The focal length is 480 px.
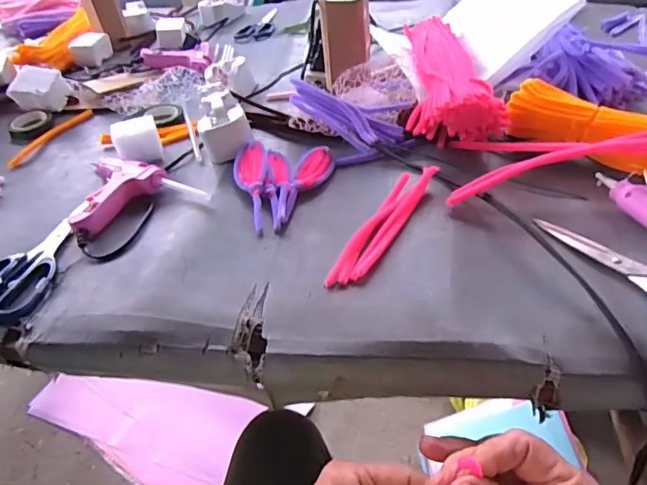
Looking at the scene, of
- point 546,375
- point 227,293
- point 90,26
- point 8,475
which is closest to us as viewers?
point 546,375

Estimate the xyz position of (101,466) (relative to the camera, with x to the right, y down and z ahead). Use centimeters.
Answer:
(-48.4, 48.7, 106.9)

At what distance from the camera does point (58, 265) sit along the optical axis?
0.44m

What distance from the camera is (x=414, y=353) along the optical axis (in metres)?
0.32

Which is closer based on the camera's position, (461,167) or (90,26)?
(461,167)

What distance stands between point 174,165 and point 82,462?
85.5cm

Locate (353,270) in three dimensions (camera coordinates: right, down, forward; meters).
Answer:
(0.025, 0.022, 0.387)

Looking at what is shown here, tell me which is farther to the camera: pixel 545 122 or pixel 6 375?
pixel 6 375

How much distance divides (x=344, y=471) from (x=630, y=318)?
0.23m

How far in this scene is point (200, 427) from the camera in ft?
3.87

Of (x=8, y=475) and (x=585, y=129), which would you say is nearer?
(x=585, y=129)

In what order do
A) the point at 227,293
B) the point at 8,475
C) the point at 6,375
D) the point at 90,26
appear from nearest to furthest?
the point at 227,293, the point at 90,26, the point at 8,475, the point at 6,375

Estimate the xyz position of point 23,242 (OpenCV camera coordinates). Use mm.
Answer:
(-312, -1, 499)

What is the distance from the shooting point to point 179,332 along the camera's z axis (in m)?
0.36

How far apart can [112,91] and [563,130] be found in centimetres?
59.5

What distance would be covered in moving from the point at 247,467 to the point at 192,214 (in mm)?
330

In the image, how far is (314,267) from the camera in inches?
15.99

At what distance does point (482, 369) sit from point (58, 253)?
1.279 feet

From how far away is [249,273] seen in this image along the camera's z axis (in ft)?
1.32

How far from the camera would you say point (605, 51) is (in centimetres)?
57.4

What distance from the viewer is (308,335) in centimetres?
35.1

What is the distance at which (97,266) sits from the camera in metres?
0.44

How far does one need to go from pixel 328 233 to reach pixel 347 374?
0.15 metres
